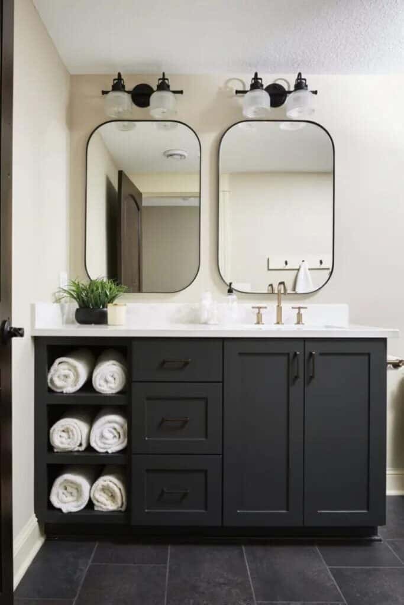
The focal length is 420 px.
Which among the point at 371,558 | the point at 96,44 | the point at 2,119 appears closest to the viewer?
the point at 2,119

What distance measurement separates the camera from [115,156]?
2289mm

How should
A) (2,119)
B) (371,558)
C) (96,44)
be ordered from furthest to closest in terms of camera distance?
1. (96,44)
2. (371,558)
3. (2,119)

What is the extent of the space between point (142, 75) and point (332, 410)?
6.47 feet

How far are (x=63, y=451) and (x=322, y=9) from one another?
7.13 feet

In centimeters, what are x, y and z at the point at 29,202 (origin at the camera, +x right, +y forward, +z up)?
(-70, 171, 41)

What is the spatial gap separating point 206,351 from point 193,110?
1.37 meters

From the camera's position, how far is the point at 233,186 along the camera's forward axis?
2.29 m

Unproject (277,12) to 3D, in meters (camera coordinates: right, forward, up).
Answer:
(0.32, 1.80, 1.24)

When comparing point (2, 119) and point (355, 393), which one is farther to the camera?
point (355, 393)

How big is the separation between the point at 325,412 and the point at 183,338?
67 cm

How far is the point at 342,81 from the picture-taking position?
7.52 ft

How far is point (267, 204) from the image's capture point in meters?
2.28

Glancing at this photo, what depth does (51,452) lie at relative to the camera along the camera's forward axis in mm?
1778

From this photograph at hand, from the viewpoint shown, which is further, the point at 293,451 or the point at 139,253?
the point at 139,253

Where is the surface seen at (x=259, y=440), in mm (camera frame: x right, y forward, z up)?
(242, 1757, -577)

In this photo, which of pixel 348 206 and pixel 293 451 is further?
pixel 348 206

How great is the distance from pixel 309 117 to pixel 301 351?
1.34 meters

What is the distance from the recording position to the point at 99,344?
1.77 meters

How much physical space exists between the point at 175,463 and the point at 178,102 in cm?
185

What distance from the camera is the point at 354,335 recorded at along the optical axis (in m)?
1.74

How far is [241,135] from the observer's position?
7.50 ft

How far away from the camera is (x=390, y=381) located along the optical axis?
91.7 inches
